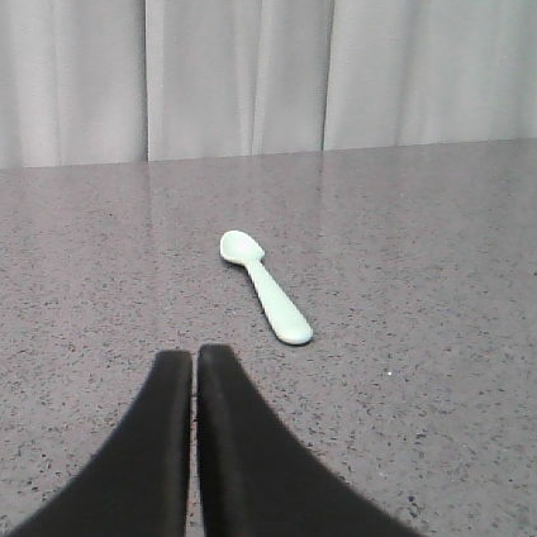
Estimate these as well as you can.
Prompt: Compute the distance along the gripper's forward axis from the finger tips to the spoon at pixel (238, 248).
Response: 33.5 cm

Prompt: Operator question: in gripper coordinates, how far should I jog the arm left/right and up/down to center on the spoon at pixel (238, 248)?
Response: 4.3 cm to the right / 11.1 cm down

